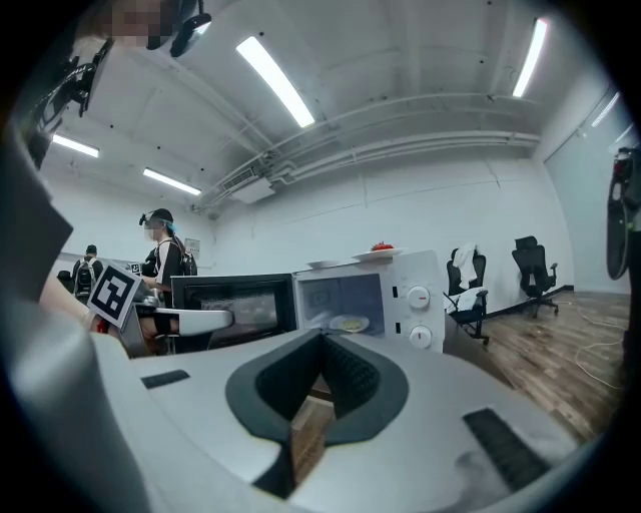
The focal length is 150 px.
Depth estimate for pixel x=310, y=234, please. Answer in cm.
~275.4 centimeters
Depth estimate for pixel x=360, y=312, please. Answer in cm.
~61.4 centimeters
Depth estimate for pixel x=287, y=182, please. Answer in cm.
~269.1 centimeters
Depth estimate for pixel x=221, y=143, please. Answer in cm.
~209.3 centimeters
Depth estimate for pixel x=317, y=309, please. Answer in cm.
~57.4 centimeters
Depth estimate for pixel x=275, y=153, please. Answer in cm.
~236.0 centimeters
